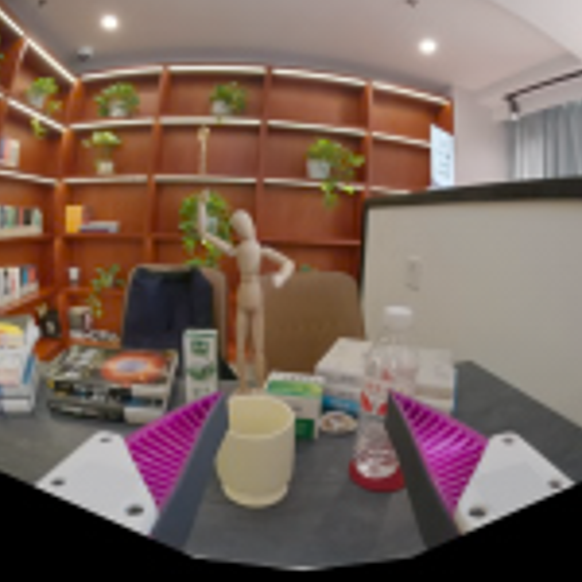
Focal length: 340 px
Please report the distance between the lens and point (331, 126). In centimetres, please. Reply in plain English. In camera coordinates, point (331, 126) has a depth of 230 centimetres.
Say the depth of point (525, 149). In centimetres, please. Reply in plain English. Point (525, 149) has a depth from the camera of 215 centimetres.
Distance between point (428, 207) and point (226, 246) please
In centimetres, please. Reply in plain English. The vector from point (428, 207) to point (226, 246) has a length of 70 centimetres.
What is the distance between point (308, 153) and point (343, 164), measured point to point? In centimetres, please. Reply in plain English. Taking depth into account, point (308, 153) and point (343, 164) are 27 centimetres apart.
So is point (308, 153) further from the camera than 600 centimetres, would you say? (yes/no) no
